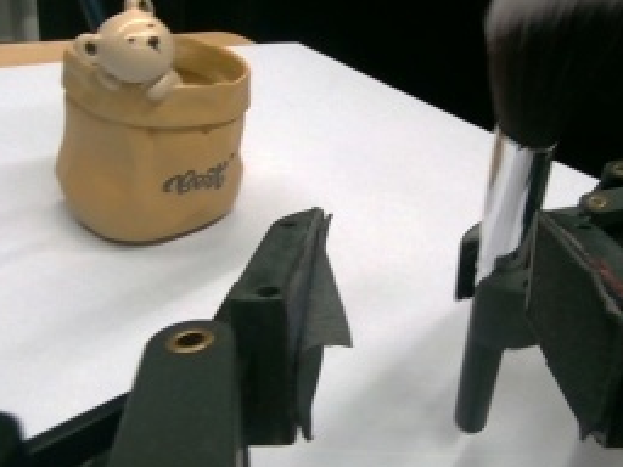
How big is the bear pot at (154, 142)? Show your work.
Real size ~ 9.7 cm
Edge pixels: (147, 241), (159, 20)
Size in the image = sqrt((159 - 147)**2 + (241 - 20)**2) = 221 px
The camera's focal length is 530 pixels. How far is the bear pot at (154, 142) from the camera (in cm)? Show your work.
Distance = focal length * real size / size in the image = 530 * 9.7 / 221 = 23.3 cm
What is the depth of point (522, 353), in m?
0.252
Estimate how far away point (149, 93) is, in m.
0.206
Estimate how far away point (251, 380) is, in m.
0.074
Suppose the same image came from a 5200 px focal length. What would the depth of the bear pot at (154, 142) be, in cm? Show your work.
Distance = focal length * real size / size in the image = 5200 * 9.7 / 221 = 228.2 cm
